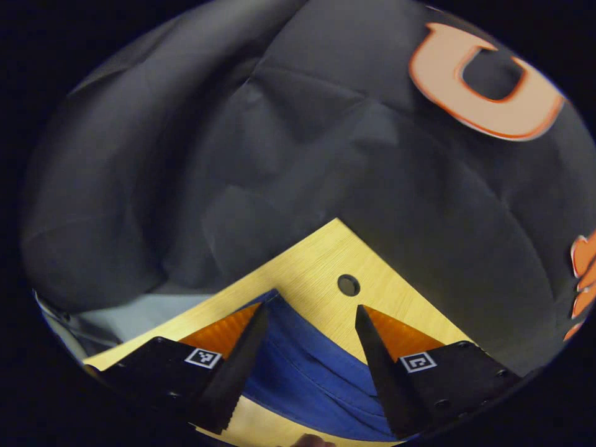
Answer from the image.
Q1. I want the depth gap: how far behind the jeans at pixel 315,373 is the table at pixel 315,260? In centimetres, please.
A1. 19 cm

Q2. Find the distance between point 454,136 and the camera. In centimetres, please.
A2. 22 cm

Q3. Let me know the depth of point 421,303. In centimetres, please.
A3. 42 cm

Q4. Tell me how far into the scene point 346,248 sits, measured from the camera. In centimetres, please.
A4. 48 cm

Q5. Which of these two is further from the camera: point 167,271, point 390,250?
A5. Point 167,271

Q6. How far would I have to move to get from the jeans at pixel 315,373 to the table at pixel 315,260 in a straight line? In centimetres, please.
A6. 27 cm

